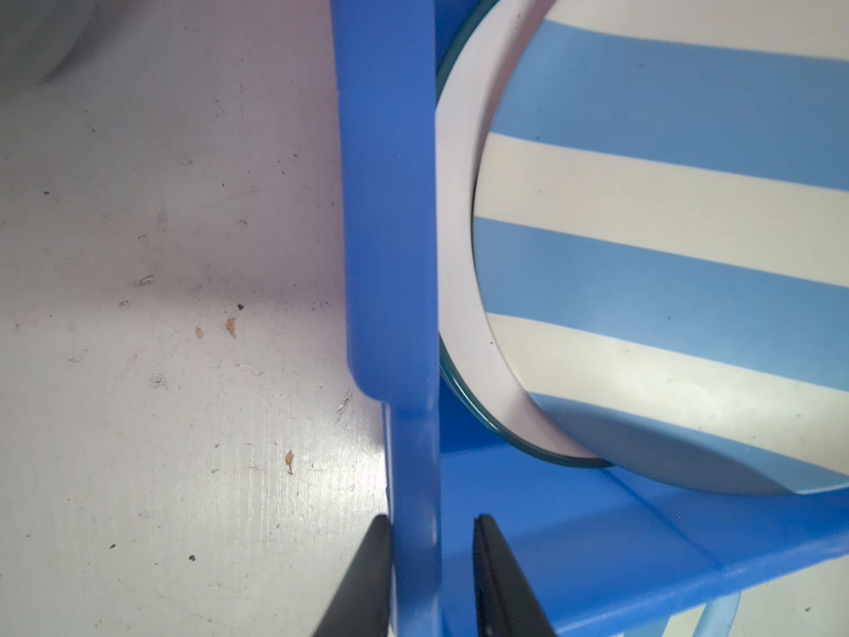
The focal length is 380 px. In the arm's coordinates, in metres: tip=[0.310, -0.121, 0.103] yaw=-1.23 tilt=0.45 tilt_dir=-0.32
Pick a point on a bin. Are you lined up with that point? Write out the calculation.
Bin: at (389, 228)
Going straight down, the gripper lands at: (430, 543)
Gap right in the picture: about -0.011 m
Gap up in the picture: about 0.071 m
Picture right, in the arm's axes = (cos(yaw), sin(yaw)) = (cos(-1.23), sin(-1.23)) = (0.334, -0.942)
Picture up, in the arm's axes = (-sin(yaw), cos(yaw)) = (0.942, 0.334)
Move = gap right * picture right + gap up * picture up = -0.011 * (0.334, -0.942) + 0.071 * (0.942, 0.334) = (0.063, 0.034) m
Goal = tip + move = (0.310, -0.121) + (0.063, 0.034) = (0.373, -0.087) m
Length of the move = sqrt(0.063^2 + 0.034^2) = 0.072 m
Lined up (within 0.02 m)? 0.072 >= 0.02, so no
